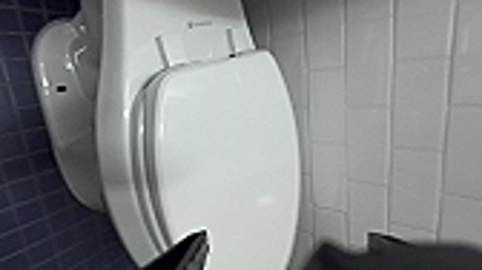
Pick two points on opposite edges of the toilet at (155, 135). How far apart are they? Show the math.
Real size ~ 55.1 cm
Edges: (50, 135), (294, 135)
Size in the image = 294 - 50 = 244 px
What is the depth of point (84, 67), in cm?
60.4
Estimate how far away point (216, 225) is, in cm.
37.0
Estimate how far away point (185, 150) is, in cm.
33.2
